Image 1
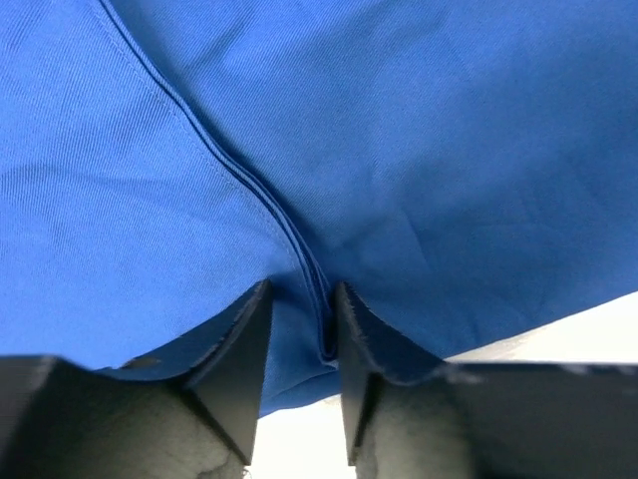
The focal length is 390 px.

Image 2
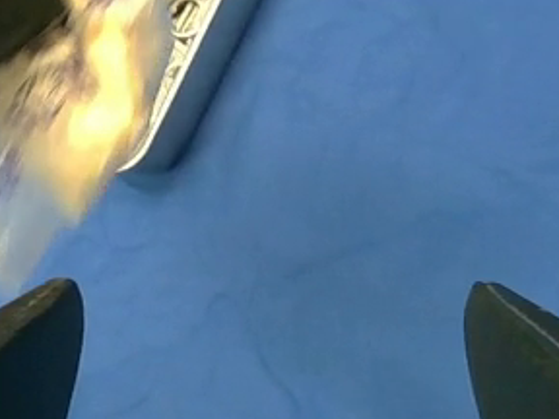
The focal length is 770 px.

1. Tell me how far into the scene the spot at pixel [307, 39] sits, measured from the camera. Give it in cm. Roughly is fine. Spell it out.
Forty-five centimetres
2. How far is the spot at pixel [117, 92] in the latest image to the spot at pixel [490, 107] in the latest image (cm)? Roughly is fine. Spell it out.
Twenty-six centimetres
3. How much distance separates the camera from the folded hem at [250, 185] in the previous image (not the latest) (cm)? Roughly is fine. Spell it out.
Thirteen centimetres
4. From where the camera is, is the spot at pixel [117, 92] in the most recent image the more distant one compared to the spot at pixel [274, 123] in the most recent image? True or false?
False
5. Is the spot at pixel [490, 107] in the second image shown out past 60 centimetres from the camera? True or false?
False
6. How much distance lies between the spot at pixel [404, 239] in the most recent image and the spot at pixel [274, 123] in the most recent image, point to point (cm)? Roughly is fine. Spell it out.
Eleven centimetres
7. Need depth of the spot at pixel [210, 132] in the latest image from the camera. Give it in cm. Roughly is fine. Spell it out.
Forty-seven centimetres
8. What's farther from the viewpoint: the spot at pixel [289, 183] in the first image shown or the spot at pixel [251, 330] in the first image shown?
The spot at pixel [289, 183] in the first image shown
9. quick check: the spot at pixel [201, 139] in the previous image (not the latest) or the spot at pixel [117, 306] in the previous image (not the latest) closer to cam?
The spot at pixel [201, 139] in the previous image (not the latest)
